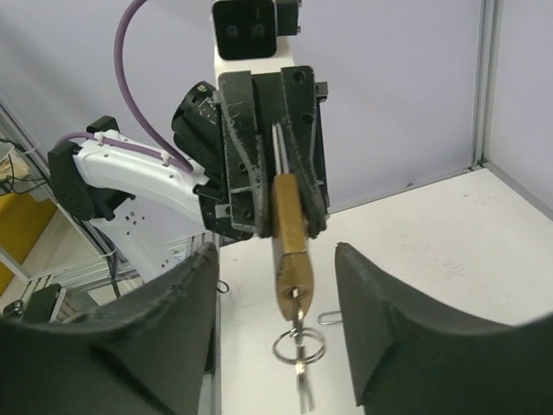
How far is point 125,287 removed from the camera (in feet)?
3.139

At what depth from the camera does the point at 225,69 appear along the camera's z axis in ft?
0.819

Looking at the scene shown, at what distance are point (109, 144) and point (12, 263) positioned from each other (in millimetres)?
2328

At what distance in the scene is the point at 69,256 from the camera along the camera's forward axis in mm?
2477

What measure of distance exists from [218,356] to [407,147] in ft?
2.174

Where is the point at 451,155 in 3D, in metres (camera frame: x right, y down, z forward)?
(0.468, -0.138, 0.937)

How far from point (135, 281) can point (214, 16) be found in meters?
0.849

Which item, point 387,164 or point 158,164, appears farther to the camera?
point 387,164

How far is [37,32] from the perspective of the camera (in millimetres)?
658

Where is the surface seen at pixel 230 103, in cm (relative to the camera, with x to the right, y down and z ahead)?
(-2.8, -6.4, 22.0)

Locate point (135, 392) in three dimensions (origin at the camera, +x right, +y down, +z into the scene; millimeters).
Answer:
(-25, 33, 63)

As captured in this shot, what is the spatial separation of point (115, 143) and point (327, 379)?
1.565ft

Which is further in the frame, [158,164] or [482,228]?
[482,228]

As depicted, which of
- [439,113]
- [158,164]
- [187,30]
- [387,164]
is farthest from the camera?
[387,164]

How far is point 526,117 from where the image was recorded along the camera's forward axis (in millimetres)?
739

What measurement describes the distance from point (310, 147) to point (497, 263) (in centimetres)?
62.2

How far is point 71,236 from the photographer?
2.681 meters

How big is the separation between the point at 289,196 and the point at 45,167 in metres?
0.825

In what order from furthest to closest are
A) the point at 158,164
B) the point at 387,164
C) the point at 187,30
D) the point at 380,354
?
1. the point at 387,164
2. the point at 187,30
3. the point at 158,164
4. the point at 380,354

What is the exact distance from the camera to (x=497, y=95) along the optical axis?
0.806m

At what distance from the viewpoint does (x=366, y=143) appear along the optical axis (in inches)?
34.71

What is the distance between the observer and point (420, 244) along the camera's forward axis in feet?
2.443

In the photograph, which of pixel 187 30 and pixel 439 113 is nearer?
pixel 187 30
